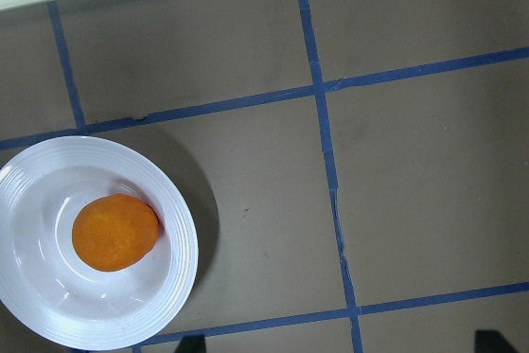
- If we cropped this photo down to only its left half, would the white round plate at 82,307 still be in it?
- yes
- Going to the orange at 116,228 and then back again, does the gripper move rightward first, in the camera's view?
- no
